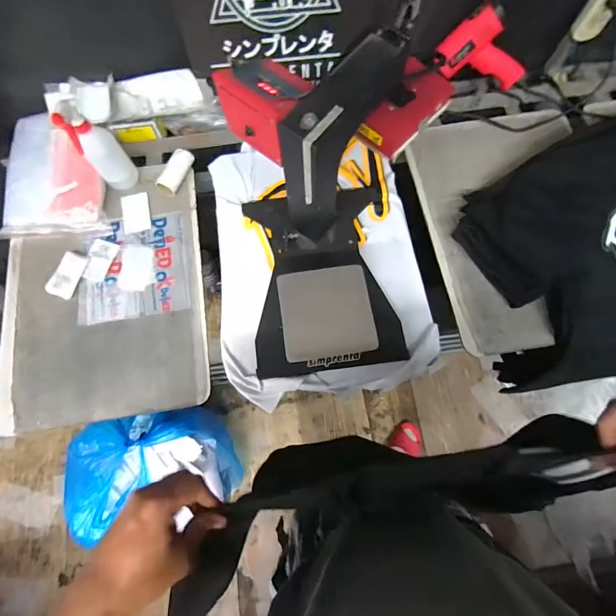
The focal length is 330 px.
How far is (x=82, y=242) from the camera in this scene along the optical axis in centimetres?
73.3

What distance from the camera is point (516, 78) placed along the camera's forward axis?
780 millimetres

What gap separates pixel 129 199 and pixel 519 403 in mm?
1549

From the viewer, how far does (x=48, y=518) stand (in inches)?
52.17

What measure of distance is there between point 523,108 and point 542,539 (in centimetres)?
147.4

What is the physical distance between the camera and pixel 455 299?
0.69m

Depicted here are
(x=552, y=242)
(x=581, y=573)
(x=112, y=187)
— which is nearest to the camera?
(x=552, y=242)

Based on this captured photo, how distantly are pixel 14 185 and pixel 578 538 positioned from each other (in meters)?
2.06

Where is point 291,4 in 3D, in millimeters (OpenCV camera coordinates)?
(-32, -587, 645)

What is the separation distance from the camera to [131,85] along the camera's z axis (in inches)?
29.30

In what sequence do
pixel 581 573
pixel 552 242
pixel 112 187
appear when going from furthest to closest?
pixel 581 573
pixel 112 187
pixel 552 242

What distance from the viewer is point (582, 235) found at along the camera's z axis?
26.10 inches

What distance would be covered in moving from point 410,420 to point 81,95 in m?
1.47

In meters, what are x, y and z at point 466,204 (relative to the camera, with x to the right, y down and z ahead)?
(0.339, -0.222, 0.717)

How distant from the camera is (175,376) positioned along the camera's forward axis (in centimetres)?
65.5

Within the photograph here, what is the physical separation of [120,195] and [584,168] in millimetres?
964

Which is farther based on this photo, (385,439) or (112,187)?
(385,439)

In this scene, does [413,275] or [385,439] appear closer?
[413,275]

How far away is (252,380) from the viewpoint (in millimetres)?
649

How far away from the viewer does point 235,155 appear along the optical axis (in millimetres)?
794

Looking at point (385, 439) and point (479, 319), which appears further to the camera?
point (385, 439)

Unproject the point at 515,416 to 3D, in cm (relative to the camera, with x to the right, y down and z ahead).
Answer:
(84.7, 44.3, 136.7)

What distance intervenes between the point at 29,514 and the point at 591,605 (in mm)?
2023
